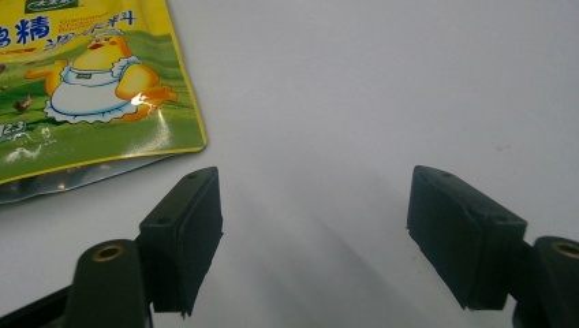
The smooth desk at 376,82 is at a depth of 7 inches.
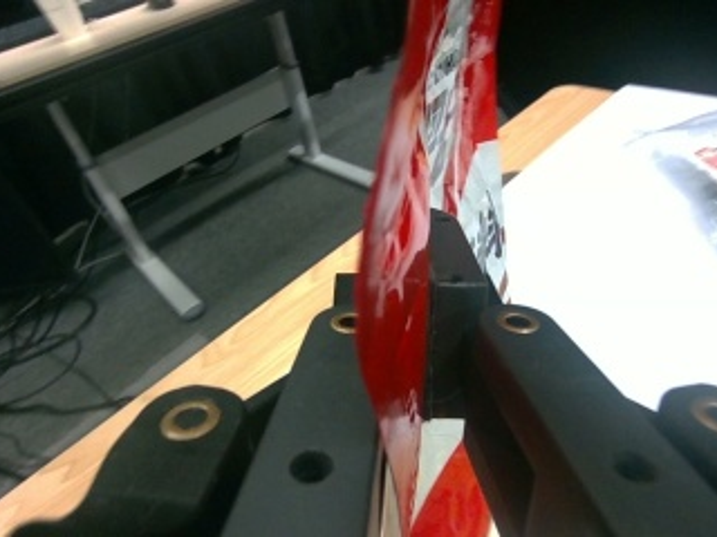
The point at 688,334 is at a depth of 12 inches.
